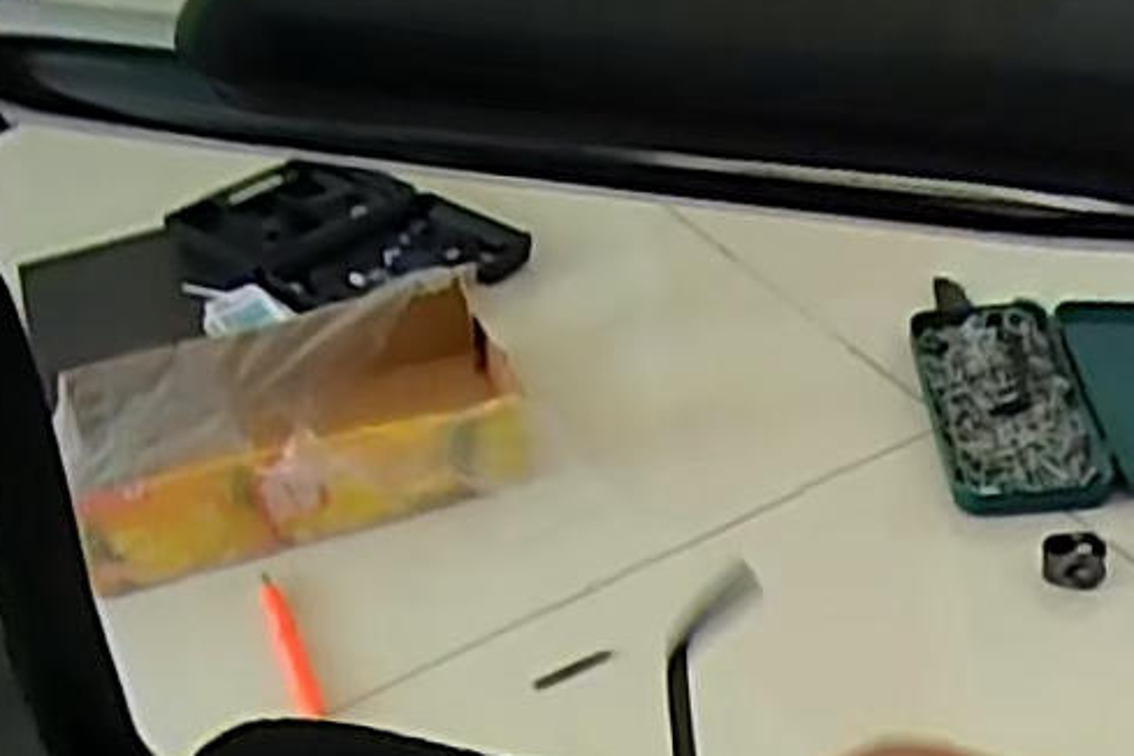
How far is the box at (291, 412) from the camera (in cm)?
118.1
